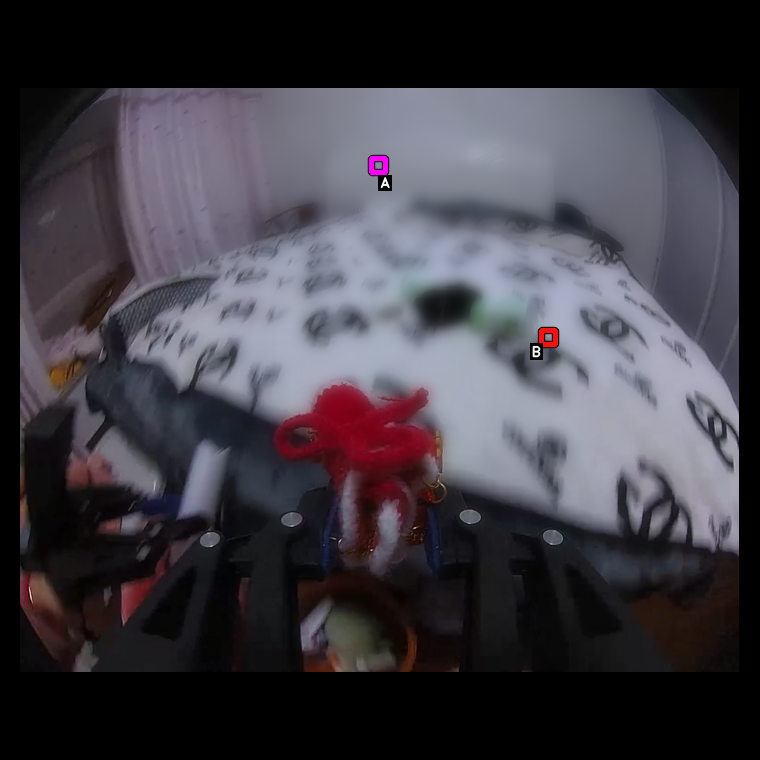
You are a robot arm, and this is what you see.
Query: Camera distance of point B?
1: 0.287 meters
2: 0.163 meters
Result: 1
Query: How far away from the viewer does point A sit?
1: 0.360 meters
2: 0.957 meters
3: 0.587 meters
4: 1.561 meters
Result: 4
